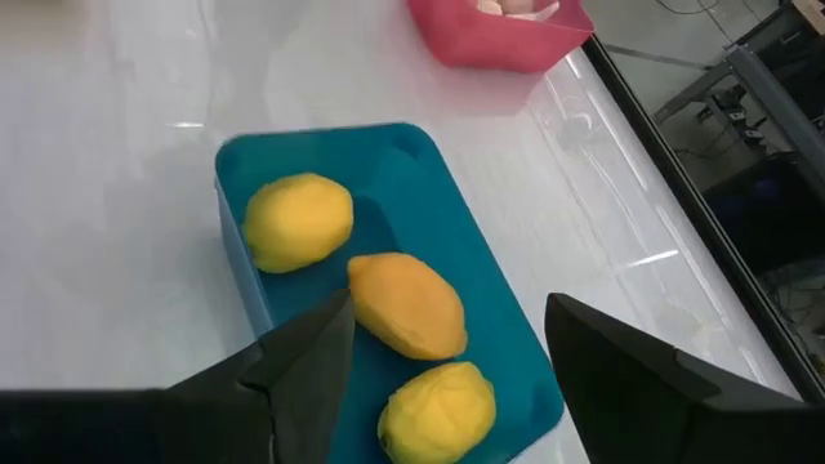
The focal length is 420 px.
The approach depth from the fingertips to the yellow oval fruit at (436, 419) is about 2.4 in.
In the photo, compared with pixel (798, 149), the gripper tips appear lower.
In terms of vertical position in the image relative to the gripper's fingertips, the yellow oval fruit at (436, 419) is further down.
